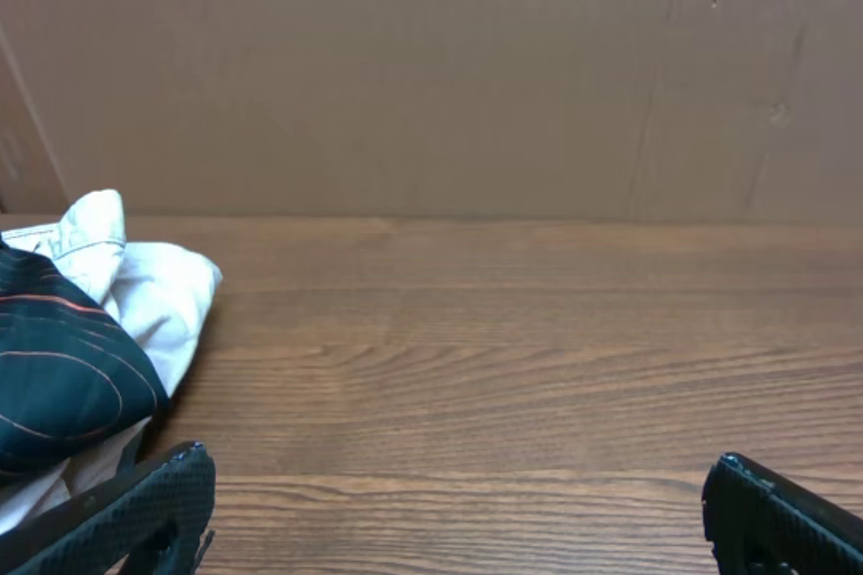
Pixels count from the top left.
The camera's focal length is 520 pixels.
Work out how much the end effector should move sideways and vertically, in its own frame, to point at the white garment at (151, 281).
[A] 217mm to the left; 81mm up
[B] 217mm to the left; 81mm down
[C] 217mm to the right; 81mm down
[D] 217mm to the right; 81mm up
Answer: B
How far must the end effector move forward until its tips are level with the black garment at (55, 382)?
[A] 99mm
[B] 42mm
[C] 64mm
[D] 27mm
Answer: A
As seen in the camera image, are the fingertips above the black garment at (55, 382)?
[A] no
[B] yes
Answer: A
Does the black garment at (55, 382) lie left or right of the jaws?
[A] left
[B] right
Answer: A
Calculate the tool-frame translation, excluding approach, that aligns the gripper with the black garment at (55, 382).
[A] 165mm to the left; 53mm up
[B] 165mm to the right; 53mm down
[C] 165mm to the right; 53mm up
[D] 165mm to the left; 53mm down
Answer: D
